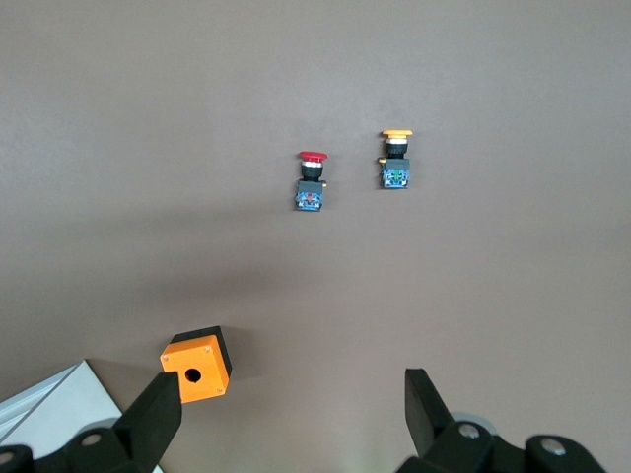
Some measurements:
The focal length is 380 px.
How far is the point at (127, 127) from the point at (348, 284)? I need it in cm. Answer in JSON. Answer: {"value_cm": 37.2}
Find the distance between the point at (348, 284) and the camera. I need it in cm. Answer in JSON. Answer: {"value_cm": 56.4}
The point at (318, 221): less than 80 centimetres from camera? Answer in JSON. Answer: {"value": true}
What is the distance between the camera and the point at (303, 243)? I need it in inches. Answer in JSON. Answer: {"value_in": 21.6}
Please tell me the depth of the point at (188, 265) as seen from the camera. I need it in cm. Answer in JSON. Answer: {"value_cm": 54.7}
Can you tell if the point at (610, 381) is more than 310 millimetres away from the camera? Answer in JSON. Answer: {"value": true}
